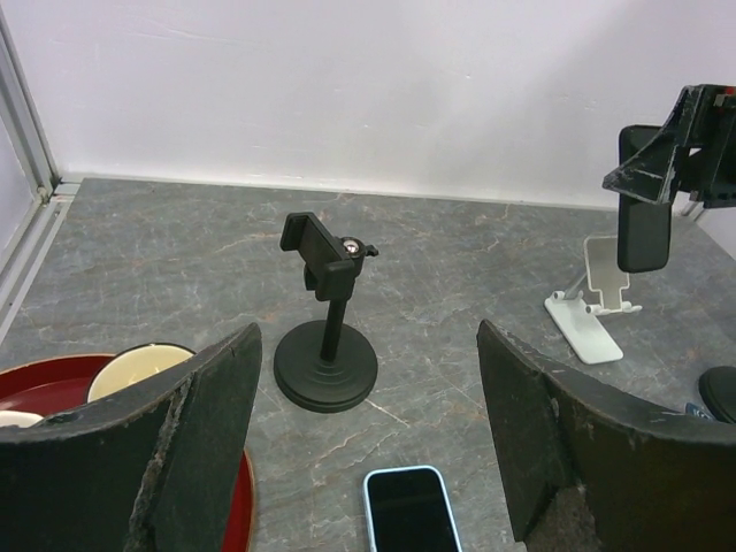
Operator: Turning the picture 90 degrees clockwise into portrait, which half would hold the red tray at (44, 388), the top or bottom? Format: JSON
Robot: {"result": "top"}
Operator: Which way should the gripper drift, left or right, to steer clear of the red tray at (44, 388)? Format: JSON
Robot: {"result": "right"}
